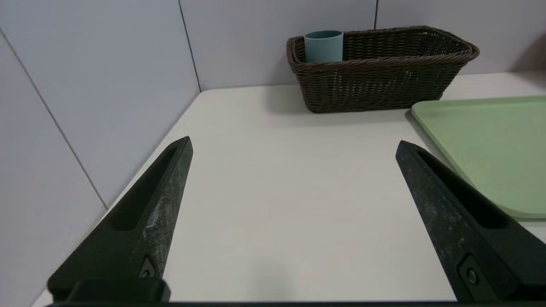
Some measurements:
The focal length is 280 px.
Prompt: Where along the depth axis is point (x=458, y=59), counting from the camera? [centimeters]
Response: Approx. 39.8 centimeters

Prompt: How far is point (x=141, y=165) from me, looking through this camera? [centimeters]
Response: Approx. 42.2 centimeters

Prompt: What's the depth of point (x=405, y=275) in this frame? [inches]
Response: Approx. 9.1 inches

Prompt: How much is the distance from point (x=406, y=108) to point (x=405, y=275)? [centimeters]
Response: Approx. 33.8 centimeters

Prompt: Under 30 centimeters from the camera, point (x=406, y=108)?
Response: Nope

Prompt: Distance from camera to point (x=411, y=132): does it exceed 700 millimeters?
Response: Nope

